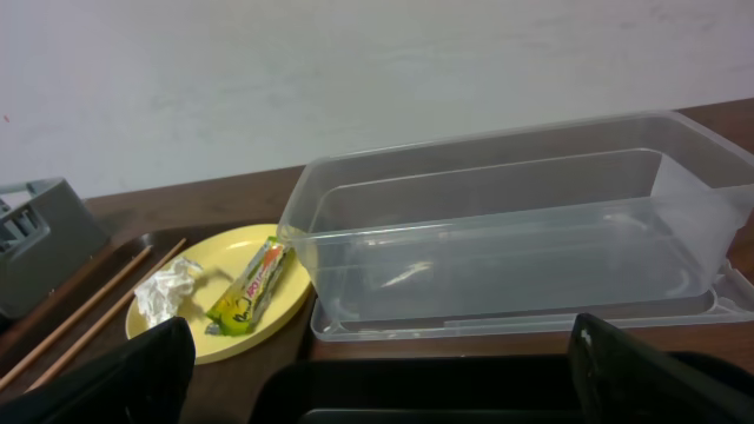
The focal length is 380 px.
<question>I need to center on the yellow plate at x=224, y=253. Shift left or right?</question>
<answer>Left</answer>
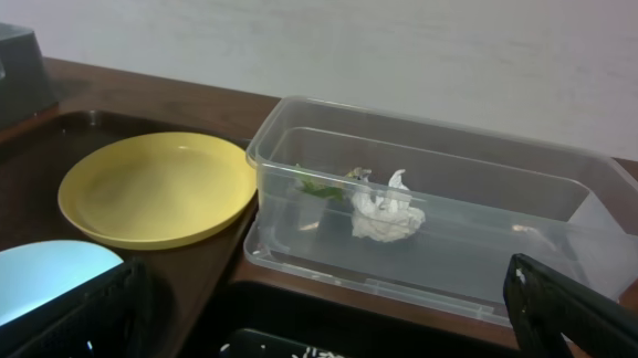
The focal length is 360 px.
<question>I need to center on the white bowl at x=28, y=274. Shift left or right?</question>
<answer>Left</answer>
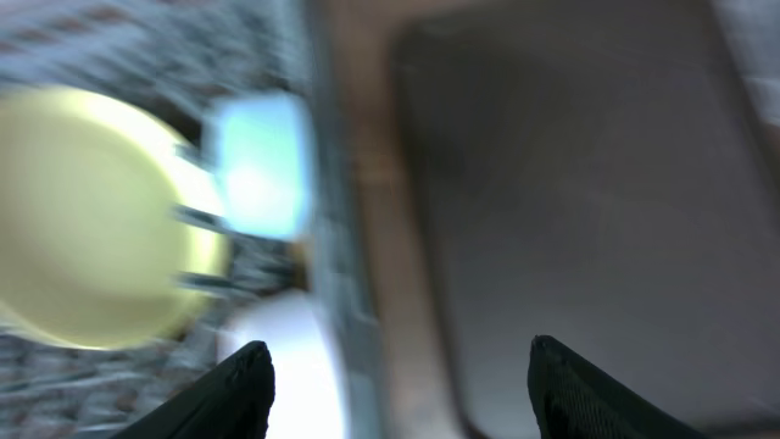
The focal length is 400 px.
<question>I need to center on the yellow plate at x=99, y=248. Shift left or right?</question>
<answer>Left</answer>
